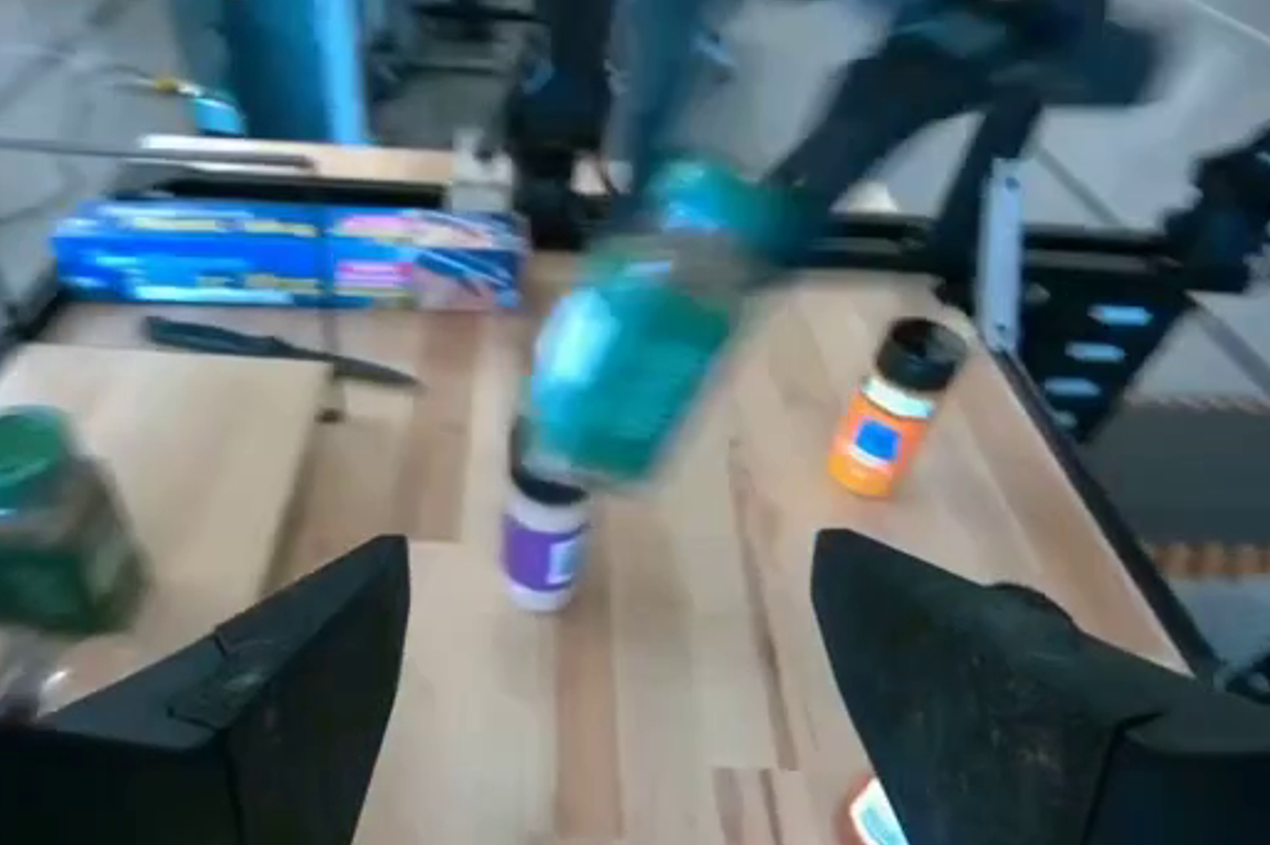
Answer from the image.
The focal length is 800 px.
Set the gripper width for the black lid at pixel (922, 347): how wide is it?
4.0 centimeters

Would you say the black lid at pixel (922, 347) or the green-labelled spice jar at pixel (45, 534) is farther from the camera?
the black lid

Need depth of the purple label at pixel (544, 557) from the camera.
40.8 centimeters

